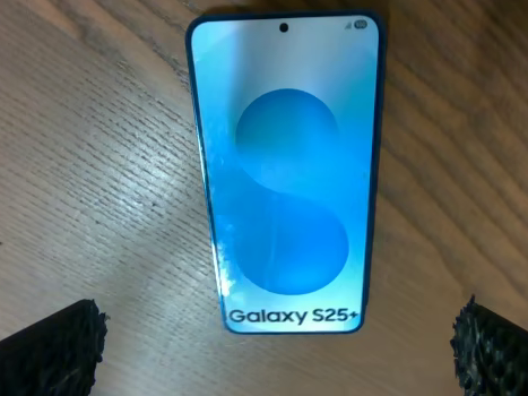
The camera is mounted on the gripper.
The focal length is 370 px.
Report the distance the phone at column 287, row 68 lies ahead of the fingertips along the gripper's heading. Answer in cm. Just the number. 7.8
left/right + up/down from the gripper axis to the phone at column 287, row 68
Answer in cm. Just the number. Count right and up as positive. (0.3, 5.3)
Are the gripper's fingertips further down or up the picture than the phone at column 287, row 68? down
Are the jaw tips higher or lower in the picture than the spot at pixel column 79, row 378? higher
